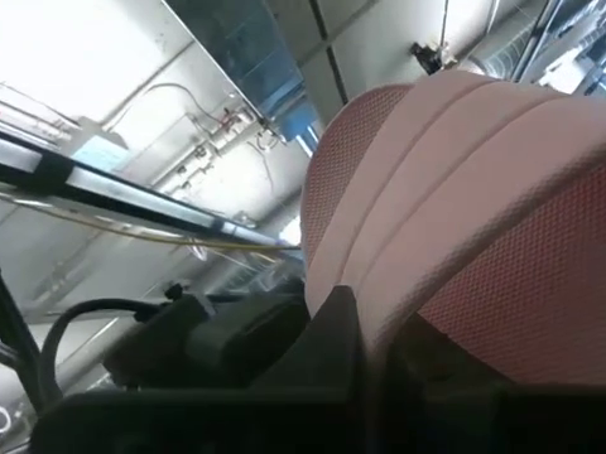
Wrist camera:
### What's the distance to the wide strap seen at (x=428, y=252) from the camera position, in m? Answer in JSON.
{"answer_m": 0.085}

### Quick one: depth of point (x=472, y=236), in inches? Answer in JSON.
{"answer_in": 3.1}

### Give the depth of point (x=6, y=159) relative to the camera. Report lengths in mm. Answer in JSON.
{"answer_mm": 1235}

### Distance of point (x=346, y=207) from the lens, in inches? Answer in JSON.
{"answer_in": 4.9}

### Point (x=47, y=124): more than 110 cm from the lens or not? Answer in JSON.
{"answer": true}

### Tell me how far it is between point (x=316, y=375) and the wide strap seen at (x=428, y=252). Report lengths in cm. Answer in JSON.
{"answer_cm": 3.8}

